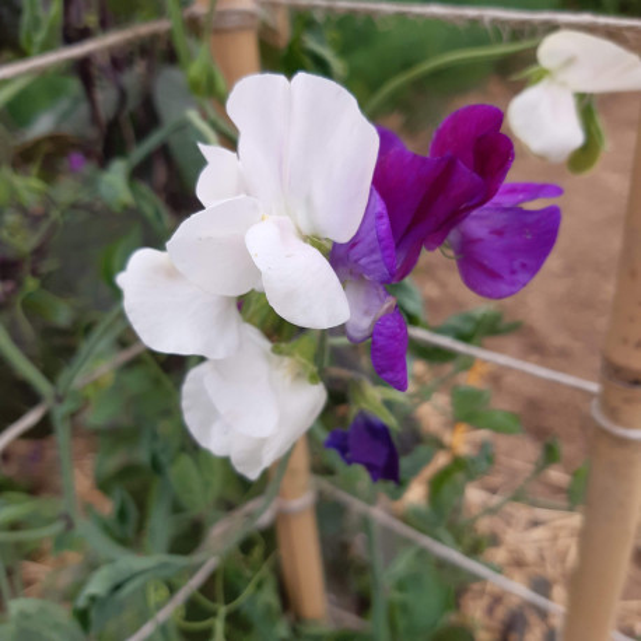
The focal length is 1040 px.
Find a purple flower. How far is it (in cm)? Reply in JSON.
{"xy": [437, 220], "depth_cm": 20.1}
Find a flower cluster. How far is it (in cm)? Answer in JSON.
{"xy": [323, 258], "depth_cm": 18.8}
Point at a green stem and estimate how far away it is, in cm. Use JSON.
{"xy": [444, 65], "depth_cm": 28.4}
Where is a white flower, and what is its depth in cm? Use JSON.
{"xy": [282, 196], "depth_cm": 19.7}
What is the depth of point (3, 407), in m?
0.339
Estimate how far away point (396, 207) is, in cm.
19.8
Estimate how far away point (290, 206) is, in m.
0.197
